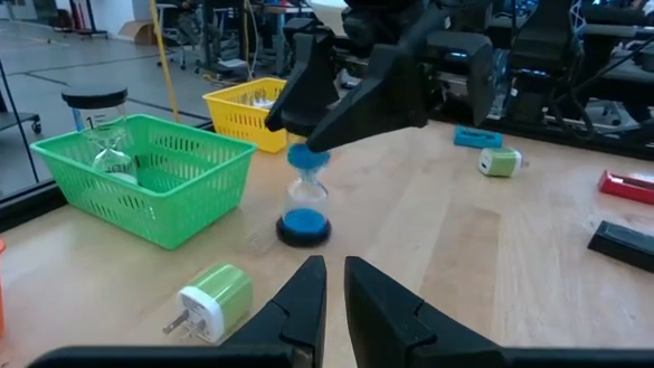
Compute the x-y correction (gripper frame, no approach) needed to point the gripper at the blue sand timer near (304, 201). left 0.7 centimetres, down 3.9 centimetres
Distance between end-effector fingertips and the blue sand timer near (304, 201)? 17.4 centimetres
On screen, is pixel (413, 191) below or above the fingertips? above
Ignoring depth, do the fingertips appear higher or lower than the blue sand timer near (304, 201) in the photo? lower
